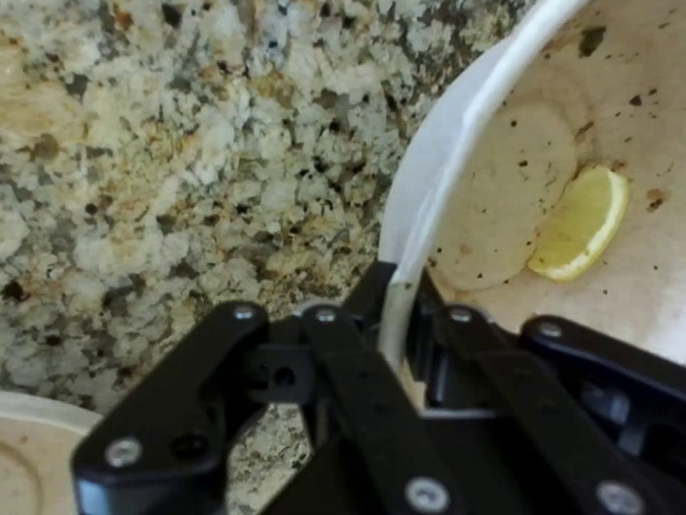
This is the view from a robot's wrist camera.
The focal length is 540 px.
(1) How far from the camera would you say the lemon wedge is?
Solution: 0.243 m
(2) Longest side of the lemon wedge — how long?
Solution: 0.054 m
